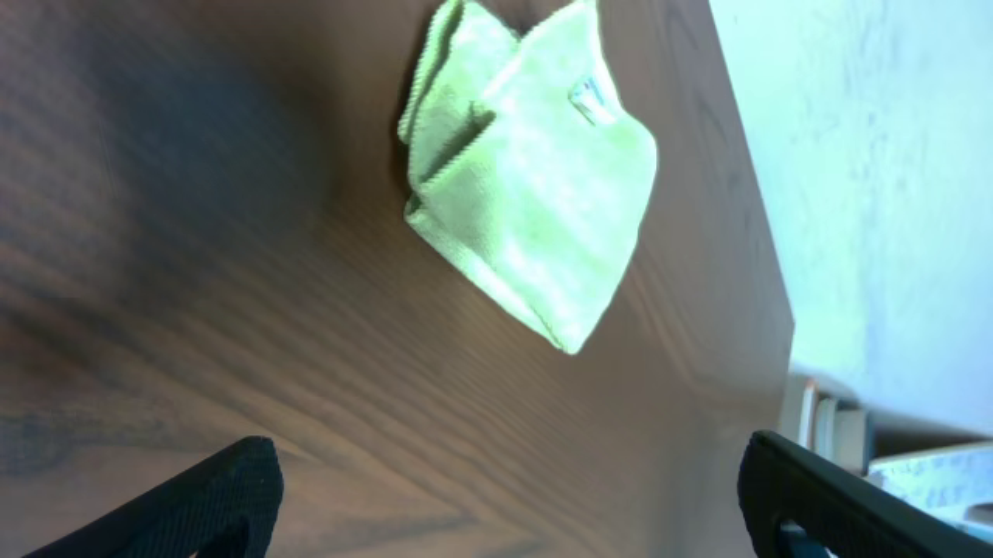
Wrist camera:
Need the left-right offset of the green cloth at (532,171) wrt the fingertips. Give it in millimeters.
Right by 15 mm

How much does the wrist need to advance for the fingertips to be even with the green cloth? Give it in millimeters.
~150 mm

